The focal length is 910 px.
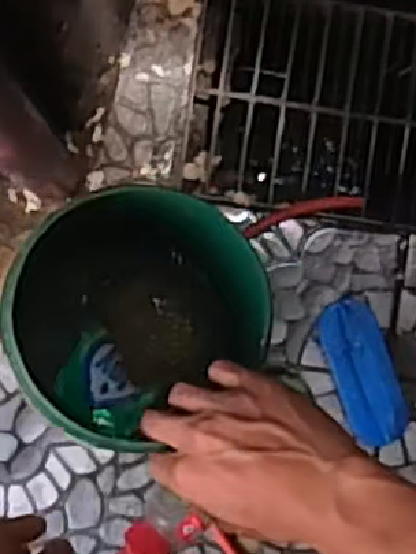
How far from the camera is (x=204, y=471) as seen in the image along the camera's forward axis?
51.5 cm

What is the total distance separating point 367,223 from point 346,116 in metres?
0.103

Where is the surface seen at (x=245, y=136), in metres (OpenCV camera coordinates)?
(0.036, -0.132, 0.853)

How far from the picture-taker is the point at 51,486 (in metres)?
0.817

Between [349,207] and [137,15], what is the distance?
26.6 centimetres

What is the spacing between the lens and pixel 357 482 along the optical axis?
1.540ft

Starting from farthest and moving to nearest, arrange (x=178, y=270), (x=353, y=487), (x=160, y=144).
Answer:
(x=160, y=144)
(x=178, y=270)
(x=353, y=487)

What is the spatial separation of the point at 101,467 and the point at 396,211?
0.364 metres

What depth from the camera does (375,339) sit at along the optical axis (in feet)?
2.711

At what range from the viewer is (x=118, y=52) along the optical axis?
819 mm

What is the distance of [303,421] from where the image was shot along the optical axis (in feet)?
1.660

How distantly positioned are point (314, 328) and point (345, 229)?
100mm

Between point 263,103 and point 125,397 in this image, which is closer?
point 125,397

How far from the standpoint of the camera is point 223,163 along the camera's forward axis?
0.860 meters

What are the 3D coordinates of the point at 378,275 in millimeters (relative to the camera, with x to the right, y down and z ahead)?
(161, -1, 854)

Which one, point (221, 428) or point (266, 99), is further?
point (266, 99)

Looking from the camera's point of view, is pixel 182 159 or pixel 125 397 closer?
pixel 125 397

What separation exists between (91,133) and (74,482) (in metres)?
0.316

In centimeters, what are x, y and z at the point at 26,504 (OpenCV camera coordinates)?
(-16.2, 20.4, 81.5)

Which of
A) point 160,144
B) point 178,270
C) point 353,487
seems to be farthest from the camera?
point 160,144

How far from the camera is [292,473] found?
0.496m

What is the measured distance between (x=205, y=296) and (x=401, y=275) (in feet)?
0.743

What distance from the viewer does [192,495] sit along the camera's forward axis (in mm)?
515
